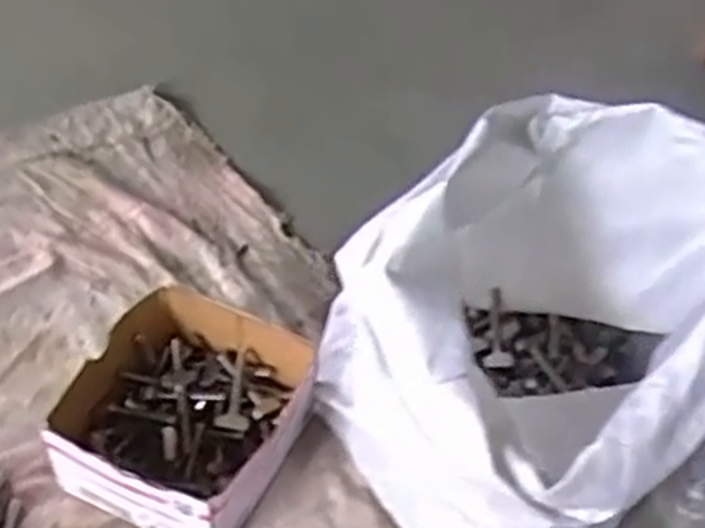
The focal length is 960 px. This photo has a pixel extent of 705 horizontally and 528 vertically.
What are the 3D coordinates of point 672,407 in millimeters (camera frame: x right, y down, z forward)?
(164, 73, 485)

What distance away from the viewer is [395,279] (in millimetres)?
519

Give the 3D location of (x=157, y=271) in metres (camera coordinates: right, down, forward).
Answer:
(-0.167, 0.006, 0.827)

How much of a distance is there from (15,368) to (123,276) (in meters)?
0.119

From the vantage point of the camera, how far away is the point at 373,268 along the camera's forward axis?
1.742 feet

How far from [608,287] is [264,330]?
0.248 metres

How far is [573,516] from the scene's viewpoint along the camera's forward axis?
1.615 feet

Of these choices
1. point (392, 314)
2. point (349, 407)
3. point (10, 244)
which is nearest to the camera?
point (392, 314)

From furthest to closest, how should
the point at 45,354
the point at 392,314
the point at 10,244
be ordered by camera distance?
the point at 10,244 > the point at 45,354 > the point at 392,314

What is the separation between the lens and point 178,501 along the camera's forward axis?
0.608 meters

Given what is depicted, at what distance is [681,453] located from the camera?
491 millimetres

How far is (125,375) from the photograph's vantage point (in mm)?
700

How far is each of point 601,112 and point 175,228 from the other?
0.410 meters

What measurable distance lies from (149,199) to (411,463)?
38.8cm

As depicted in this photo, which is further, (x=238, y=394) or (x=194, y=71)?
(x=194, y=71)

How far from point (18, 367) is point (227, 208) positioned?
9.19 inches

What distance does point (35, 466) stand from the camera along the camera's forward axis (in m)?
0.689

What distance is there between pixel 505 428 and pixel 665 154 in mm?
209

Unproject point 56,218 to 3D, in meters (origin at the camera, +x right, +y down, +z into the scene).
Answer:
(-0.265, -0.041, 0.867)

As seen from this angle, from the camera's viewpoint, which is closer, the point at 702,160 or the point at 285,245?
the point at 702,160

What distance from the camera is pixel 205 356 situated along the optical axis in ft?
2.416

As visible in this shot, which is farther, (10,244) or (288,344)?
(10,244)

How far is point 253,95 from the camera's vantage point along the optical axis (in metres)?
1.728
